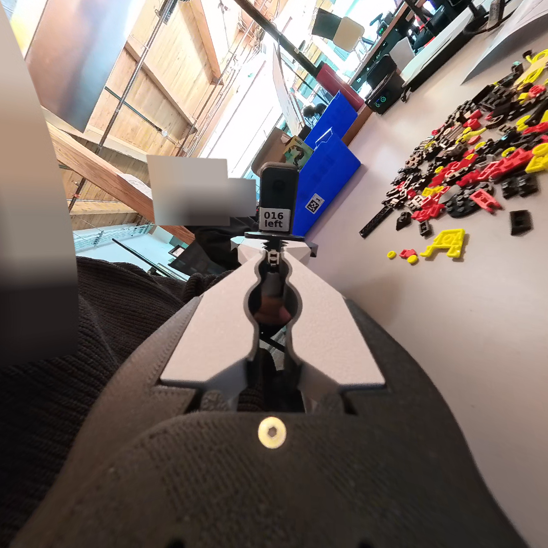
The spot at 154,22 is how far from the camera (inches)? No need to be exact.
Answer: Close to 120 inches.
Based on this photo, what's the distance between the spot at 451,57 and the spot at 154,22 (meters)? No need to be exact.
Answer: Estimated: 4.38 meters.
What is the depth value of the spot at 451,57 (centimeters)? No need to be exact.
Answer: Roughly 42 centimeters.
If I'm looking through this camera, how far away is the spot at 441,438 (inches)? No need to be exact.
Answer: The camera is 2 inches from the spot at 441,438.
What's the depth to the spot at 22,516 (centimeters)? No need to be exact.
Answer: Roughly 13 centimeters.
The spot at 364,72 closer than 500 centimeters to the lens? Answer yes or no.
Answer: Yes.
